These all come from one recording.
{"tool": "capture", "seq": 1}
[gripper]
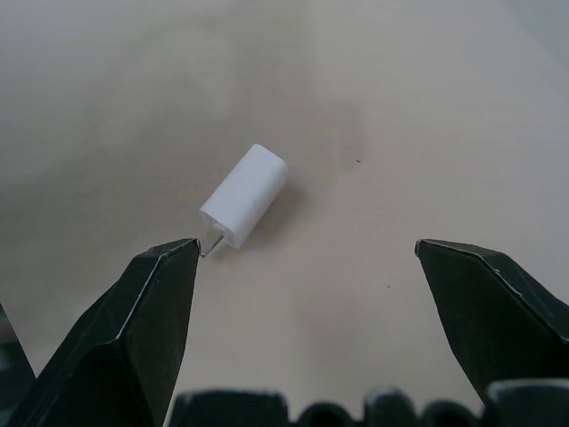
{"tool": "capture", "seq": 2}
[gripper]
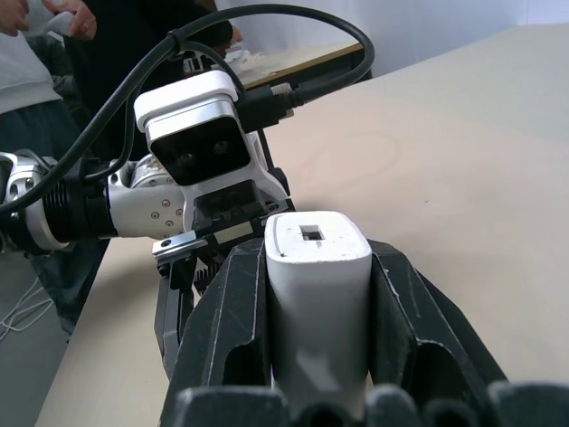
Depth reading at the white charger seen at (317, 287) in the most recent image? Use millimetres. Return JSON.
{"estimate_mm": 70}

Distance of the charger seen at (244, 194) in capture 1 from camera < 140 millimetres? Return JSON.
{"estimate": false}

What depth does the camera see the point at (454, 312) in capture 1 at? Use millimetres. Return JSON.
{"estimate_mm": 84}

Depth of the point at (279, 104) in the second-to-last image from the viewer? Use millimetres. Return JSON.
{"estimate_mm": 238}

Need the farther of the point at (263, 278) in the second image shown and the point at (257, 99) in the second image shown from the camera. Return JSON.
{"estimate": "point at (257, 99) in the second image shown"}

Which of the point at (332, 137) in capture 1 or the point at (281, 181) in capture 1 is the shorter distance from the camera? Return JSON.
{"estimate": "point at (281, 181) in capture 1"}

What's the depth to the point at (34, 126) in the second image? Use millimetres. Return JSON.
{"estimate_mm": 878}

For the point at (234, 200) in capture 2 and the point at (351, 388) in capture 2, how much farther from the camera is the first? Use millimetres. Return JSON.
{"estimate_mm": 98}

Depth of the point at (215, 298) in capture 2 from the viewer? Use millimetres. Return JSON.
{"estimate_mm": 66}

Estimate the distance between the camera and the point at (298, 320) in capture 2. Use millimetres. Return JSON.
{"estimate_mm": 72}

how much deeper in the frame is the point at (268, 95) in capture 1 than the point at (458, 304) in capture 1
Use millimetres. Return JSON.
{"estimate_mm": 156}

